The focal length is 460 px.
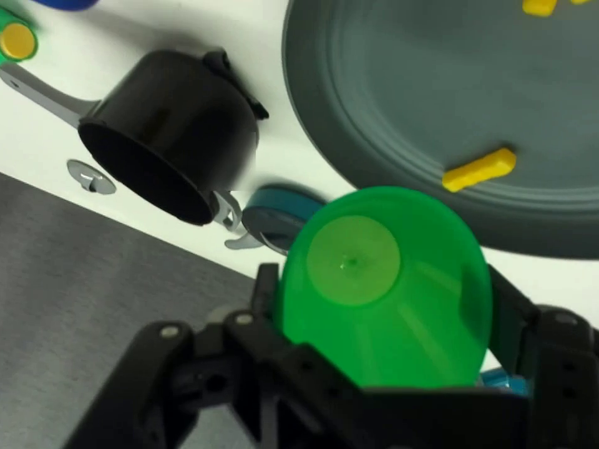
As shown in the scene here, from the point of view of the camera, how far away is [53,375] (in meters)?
1.159

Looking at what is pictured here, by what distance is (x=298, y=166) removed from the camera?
1.303 ft

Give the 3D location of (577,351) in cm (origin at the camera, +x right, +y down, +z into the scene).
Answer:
(5.9, 2.7, 10.0)

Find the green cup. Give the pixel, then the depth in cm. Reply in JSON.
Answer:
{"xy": [382, 280], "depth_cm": 15.8}

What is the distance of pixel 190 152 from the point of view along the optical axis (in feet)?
0.977

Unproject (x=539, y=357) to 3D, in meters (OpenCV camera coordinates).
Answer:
(0.050, 0.028, 0.098)

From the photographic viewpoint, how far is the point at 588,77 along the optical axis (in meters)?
0.221

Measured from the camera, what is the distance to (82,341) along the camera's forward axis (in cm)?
119.8

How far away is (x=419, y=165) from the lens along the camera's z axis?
312 millimetres

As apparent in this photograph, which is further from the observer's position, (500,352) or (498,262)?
(498,262)

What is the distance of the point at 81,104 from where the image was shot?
316 millimetres

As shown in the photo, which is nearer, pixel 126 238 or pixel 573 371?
pixel 573 371

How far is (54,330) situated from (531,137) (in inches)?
50.43

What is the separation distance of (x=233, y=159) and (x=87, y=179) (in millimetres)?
389

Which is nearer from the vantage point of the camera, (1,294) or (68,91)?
(68,91)

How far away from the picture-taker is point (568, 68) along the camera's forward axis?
221mm

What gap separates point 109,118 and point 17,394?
1.159 m

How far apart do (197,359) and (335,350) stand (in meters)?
0.058
